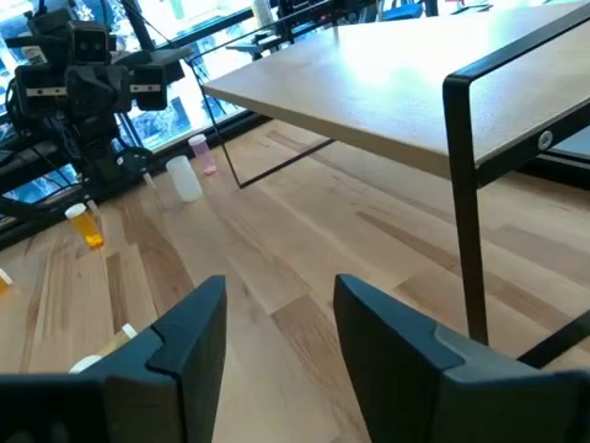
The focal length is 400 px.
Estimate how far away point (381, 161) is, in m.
0.477
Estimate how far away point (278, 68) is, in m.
0.399
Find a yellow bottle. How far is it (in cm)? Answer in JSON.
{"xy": [78, 214], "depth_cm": 54.1}
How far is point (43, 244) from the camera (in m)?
0.637
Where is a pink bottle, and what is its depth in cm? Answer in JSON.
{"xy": [198, 143], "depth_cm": 66.3}
